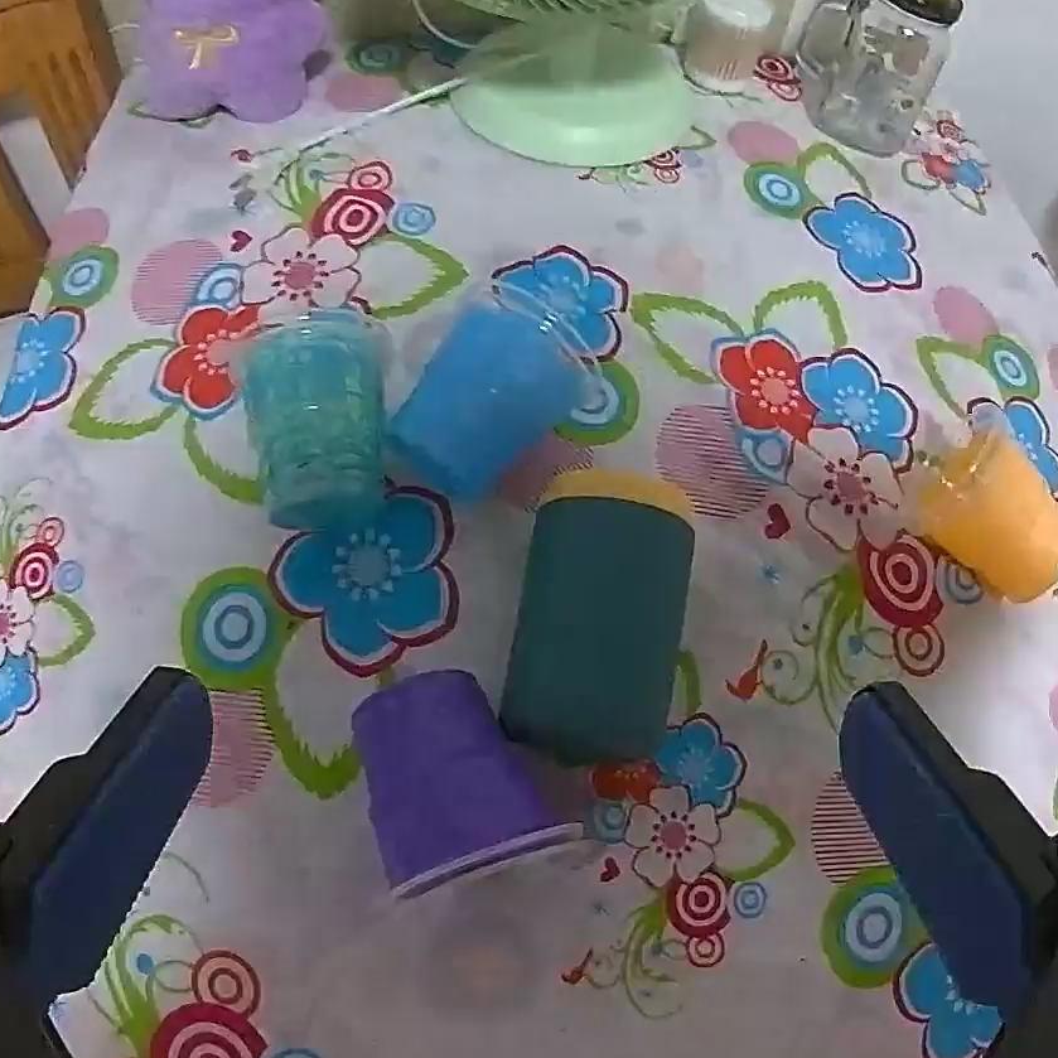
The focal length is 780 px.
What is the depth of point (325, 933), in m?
0.261
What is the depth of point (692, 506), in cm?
36.6
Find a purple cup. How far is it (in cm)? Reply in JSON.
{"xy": [447, 781], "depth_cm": 24.4}
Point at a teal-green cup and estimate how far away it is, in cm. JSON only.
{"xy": [313, 414], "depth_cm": 31.1}
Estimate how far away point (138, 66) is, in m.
0.524
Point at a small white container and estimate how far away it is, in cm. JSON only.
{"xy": [721, 34], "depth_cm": 49.7}
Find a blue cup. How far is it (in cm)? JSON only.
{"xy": [493, 397], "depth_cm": 32.2}
